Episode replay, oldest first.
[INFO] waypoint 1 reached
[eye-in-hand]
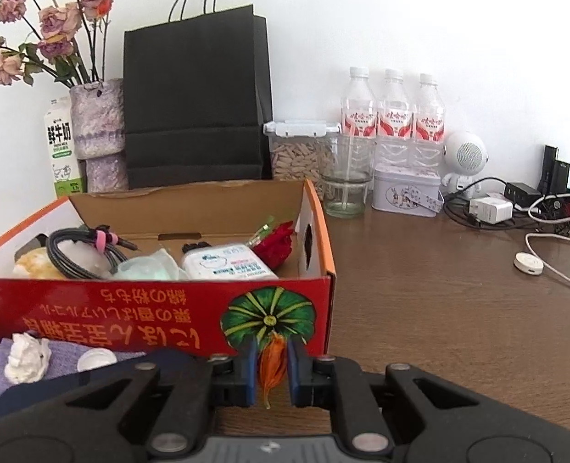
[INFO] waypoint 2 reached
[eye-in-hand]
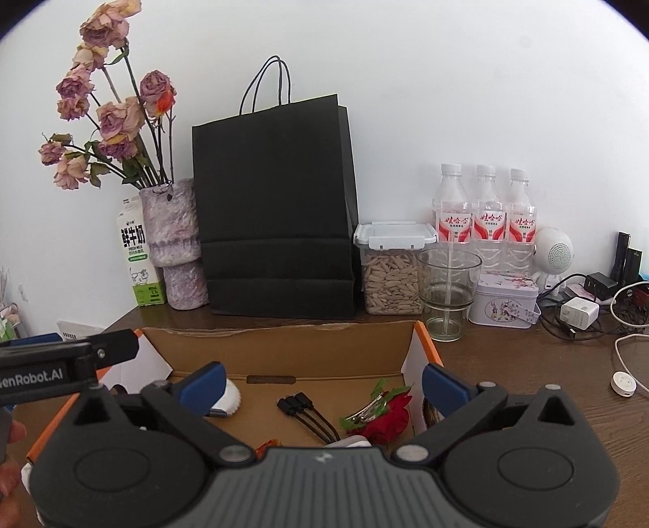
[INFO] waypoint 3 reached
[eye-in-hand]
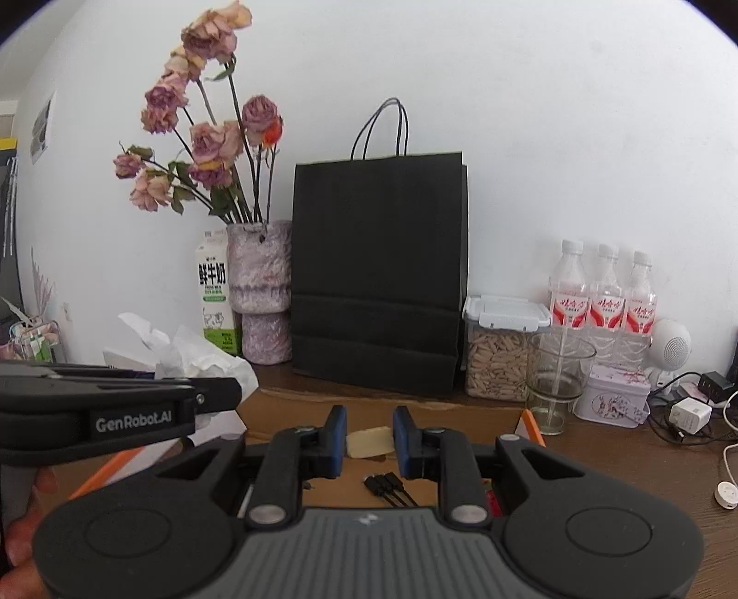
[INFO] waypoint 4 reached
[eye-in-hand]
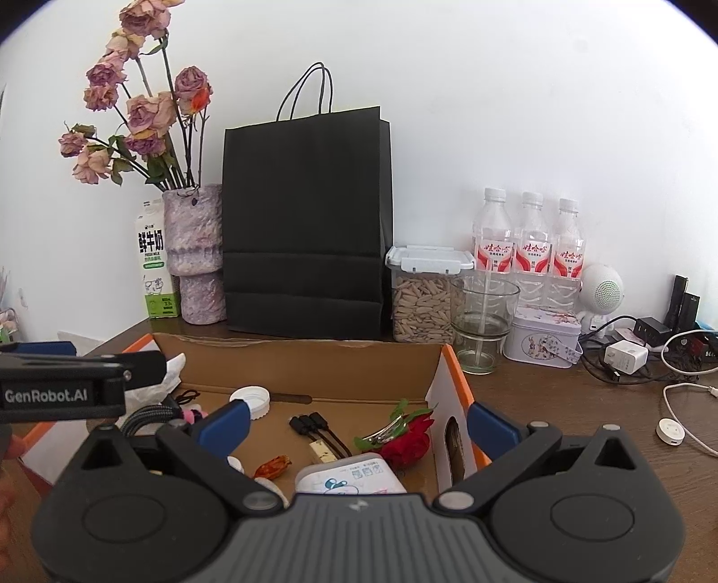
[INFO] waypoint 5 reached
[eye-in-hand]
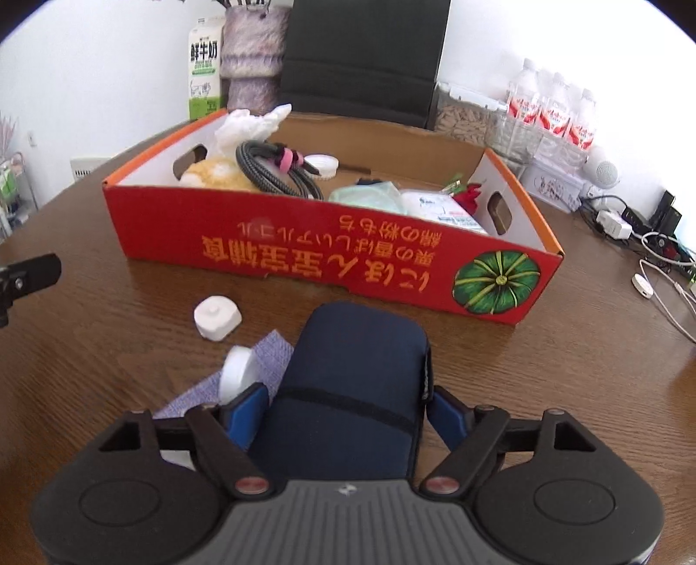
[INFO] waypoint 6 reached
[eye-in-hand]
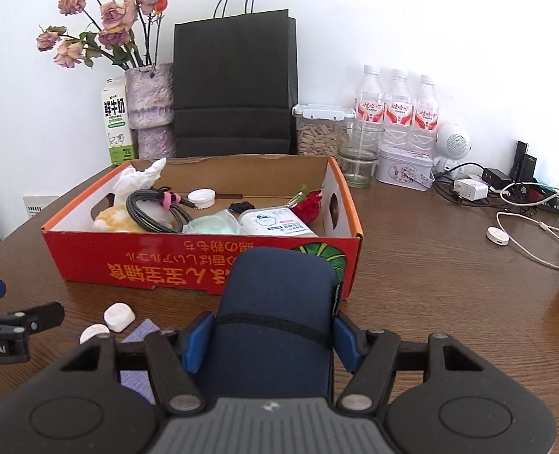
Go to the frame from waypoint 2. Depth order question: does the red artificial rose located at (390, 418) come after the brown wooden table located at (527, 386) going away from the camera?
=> No.
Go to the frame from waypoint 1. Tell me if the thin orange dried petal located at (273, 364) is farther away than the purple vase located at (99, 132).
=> No.
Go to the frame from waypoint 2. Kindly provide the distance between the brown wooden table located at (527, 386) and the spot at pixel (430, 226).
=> 0.279 metres.
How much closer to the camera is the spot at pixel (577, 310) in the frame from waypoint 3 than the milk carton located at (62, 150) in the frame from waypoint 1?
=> 0.177 metres.
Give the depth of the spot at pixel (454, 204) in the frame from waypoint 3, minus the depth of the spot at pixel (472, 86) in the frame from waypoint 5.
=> -0.067 metres.
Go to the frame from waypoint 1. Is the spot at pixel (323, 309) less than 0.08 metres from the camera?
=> No.
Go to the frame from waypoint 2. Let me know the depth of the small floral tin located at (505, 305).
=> 0.377 metres.
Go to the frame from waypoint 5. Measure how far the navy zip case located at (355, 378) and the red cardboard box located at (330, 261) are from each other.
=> 0.095 metres.
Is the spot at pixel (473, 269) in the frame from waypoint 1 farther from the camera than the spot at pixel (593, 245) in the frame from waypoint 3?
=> No.
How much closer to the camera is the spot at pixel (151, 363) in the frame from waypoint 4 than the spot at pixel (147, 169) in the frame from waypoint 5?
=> 0.061 metres.
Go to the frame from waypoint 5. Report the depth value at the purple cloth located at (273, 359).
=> 0.176 metres.
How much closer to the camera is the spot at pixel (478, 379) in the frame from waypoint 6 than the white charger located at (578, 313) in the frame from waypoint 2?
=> 0.290 metres.
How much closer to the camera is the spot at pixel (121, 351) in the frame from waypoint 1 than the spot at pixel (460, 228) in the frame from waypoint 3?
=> 0.173 metres.
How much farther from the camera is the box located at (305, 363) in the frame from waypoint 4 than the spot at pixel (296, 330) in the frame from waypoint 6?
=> 0.215 metres.
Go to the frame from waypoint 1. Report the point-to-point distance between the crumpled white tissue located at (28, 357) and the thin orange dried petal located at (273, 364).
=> 0.179 metres.
